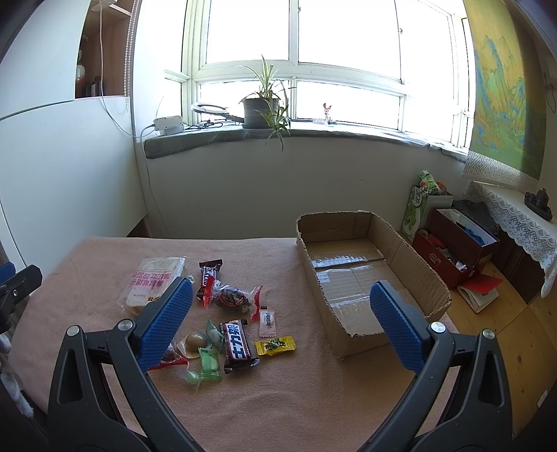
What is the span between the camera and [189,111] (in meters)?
1.260

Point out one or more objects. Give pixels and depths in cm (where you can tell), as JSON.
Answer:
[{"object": "open cardboard box", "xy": [414, 268], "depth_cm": 28.6}, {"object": "round brown sweet", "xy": [195, 341], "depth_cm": 22.0}, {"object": "pink cloth", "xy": [285, 400], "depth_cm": 16.4}, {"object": "green candy", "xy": [210, 363], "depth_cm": 19.6}, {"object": "potted plant", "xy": [263, 104]}, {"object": "dark chocolate bar", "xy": [208, 278], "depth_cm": 29.4}]

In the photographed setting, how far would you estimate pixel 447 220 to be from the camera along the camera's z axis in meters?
0.653

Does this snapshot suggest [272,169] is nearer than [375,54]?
Yes

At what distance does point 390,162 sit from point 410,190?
0.598ft

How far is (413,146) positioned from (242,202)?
2.485ft

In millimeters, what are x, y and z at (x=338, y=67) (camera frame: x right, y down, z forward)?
(415, -1083, 1207)

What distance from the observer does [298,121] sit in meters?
1.363

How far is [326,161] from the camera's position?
771 millimetres

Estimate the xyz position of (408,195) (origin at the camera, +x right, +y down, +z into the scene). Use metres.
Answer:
(0.591, -0.110, 0.854)

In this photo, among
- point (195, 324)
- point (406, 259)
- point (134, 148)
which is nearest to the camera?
point (195, 324)

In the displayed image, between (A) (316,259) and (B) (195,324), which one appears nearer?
(B) (195,324)

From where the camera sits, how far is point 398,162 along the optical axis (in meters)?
0.781

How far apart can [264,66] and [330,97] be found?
875mm

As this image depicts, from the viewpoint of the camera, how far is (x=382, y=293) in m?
0.093

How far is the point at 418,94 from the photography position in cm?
127.6

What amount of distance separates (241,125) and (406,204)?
0.815 meters

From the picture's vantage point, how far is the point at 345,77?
1.233 meters
